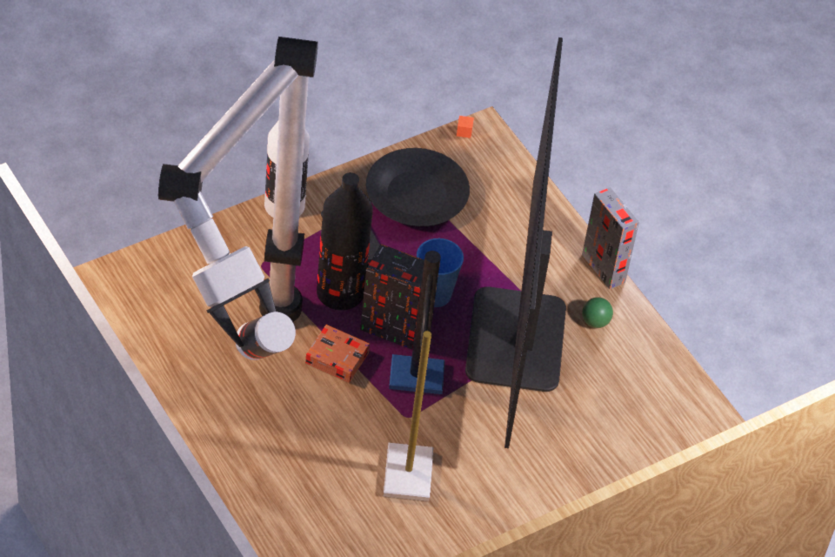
depth to the block at x=464, y=126	4.92 meters.
3D dist the box at x=392, y=296 to the block at x=464, y=126	0.54 meters.
distance from the ball at x=597, y=312 to the bottle at x=344, y=245	0.49 meters.
